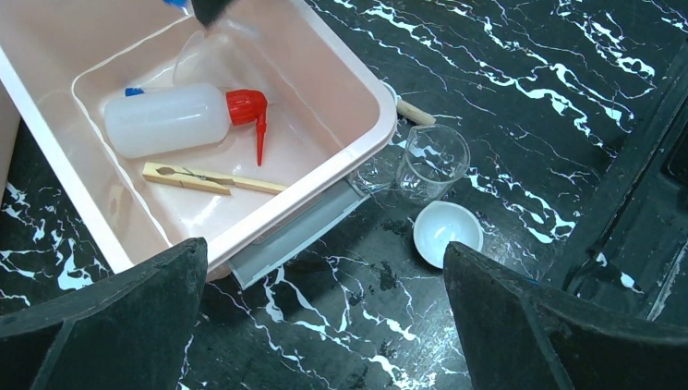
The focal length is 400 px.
[request] What is the distance between the camera and the surface at (x=520, y=351)? Tell me briefly.
[reply] About 3.6 in from the camera.
[request] Please verify whether the lens is less than 10 in from the surface at (x=479, y=102). Answer yes or no.
[reply] No.
[request] Which one is more in the foreground, the surface at (x=657, y=152) or the surface at (x=259, y=307)? Tell me briefly.
[reply] the surface at (x=259, y=307)
[request] Camera distance of the surface at (x=171, y=359)? Answer in a sentence.
[reply] It's 4.5 in away.
